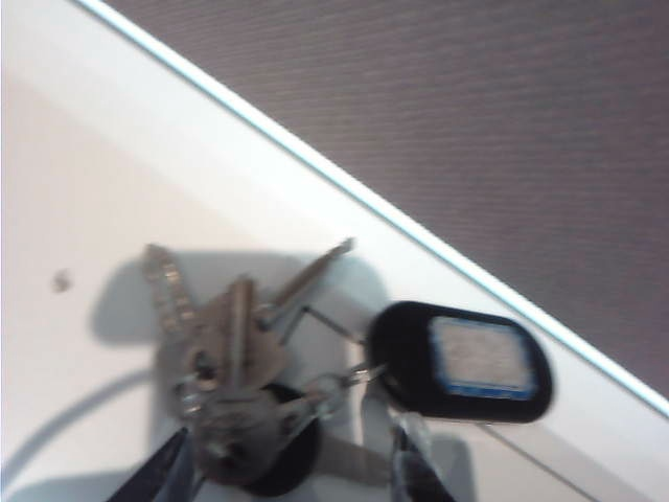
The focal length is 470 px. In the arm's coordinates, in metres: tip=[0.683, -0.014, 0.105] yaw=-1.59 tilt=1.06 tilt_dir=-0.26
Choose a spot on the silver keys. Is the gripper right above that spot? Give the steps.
Silver keys: at (235, 346)
Where the gripper would land: (262, 444)
Gap right in the picture ≈ -0.008 m
Gap up in the picture ≈ 0.026 m
Picture right, in the arm's axes = (cos(yaw), sin(yaw)) = (cos(-1.59), sin(-1.59)) = (-0.019, -1.000)
Picture up, in the arm's axes = (-sin(yaw), cos(yaw)) = (1.000, -0.019)
Move = gap right * picture right + gap up * picture up = -0.008 * (-0.019, -1.000) + 0.026 * (1.000, -0.019) = (0.026, 0.008) m
Goal = tip + move = (0.683, -0.014) + (0.026, 0.008) = (0.709, -0.006) m
Distance to move = sqrt(0.026^2 + 0.008^2) = 0.027 m
Lined up (within 0.02 m)? 0.027 >= 0.02, so no
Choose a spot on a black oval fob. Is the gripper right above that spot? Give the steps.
Black oval fob: at (465, 361)
Where the gripper would land: (262, 444)
Gap right in the picture ≈ 0.062 m
Gap up in the picture ≈ 0.027 m
Picture right, in the arm's axes = (cos(yaw), sin(yaw)) = (cos(-1.59), sin(-1.59)) = (-0.019, -1.000)
Picture up, in the arm's axes = (-sin(yaw), cos(yaw)) = (1.000, -0.019)
Move = gap right * picture right + gap up * picture up = 0.062 * (-0.019, -1.000) + 0.027 * (1.000, -0.019) = (0.026, -0.063) m
Goal = tip + move = (0.683, -0.014) + (0.026, -0.063) = (0.709, -0.077) m
Distance to move = sqrt(0.026^2 + (-0.063)^2) = 0.068 m
Lined up (within 0.02 m)? 0.068 >= 0.02, so no
